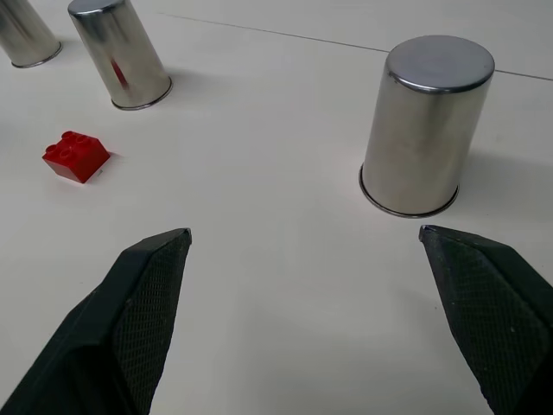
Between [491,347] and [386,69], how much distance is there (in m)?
0.127

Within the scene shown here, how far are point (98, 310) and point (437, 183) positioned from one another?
0.170 metres

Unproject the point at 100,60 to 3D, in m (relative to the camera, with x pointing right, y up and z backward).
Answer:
(-0.136, 0.117, -0.269)

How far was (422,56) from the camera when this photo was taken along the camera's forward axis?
0.509 feet

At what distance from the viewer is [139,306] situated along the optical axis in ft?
0.215

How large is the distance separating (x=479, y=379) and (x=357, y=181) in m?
0.155

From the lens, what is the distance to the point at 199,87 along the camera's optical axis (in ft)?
0.990

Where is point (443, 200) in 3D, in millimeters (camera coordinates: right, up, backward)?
(97, 4, -191)

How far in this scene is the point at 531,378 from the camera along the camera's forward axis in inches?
2.38

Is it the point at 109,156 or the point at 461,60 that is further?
the point at 109,156

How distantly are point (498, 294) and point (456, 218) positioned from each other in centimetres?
13.6

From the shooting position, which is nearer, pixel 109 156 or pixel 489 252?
pixel 489 252

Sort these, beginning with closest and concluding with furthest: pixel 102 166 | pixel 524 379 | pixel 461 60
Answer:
pixel 524 379, pixel 461 60, pixel 102 166

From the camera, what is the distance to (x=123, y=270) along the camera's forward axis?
0.070m

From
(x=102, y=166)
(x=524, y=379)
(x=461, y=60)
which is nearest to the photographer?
(x=524, y=379)

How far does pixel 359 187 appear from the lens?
0.706 feet

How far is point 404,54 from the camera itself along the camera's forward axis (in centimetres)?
15.7

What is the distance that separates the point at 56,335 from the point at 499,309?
0.084m

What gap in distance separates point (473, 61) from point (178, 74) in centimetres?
25.2

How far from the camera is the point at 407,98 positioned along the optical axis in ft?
0.496

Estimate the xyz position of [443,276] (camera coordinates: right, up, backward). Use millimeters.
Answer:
(46, -18, -90)

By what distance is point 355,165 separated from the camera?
0.226 metres

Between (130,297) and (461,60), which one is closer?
(130,297)
